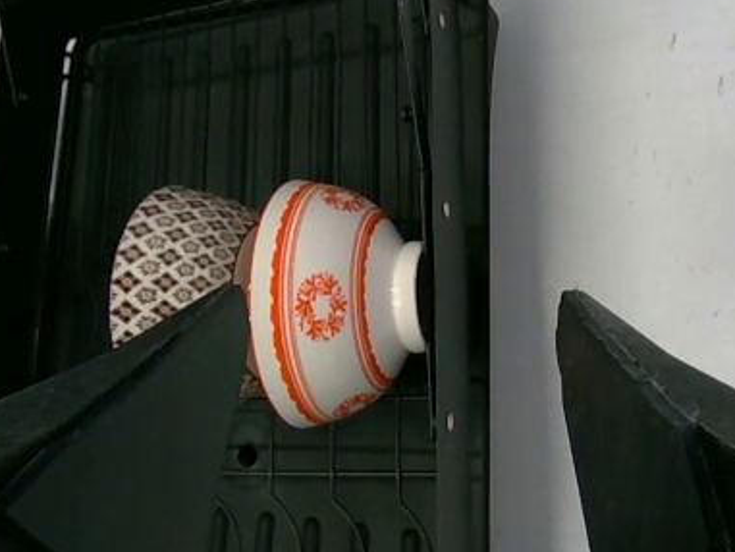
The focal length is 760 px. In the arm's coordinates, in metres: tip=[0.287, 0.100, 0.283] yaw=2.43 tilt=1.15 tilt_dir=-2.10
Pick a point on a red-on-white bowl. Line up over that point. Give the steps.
Red-on-white bowl: pixel (334, 269)
Spot straight below the gripper: (611, 362)
Offset right in the picture ≈ -0.088 m
Offset up in the picture ≈ 0.033 m
Picture right, in the arm's axes = (cos(yaw), sin(yaw)) = (cos(2.43), sin(2.43)) = (-0.757, 0.653)
Picture up, in the arm's axes = (-sin(yaw), cos(yaw)) = (-0.653, -0.757)
Move = offset right × picture right + offset up × picture up = -0.088 × (-0.757, 0.653) + 0.033 × (-0.653, -0.757) = (0.045, -0.082) m
Target = tip + move = (0.287, 0.100) + (0.045, -0.082) = (0.332, 0.018) m
Distance to move = √(0.045² + (-0.082)²) = 0.094 m
Lined up already (within 0.02 m)? 0.094 ≥ 0.02, so no
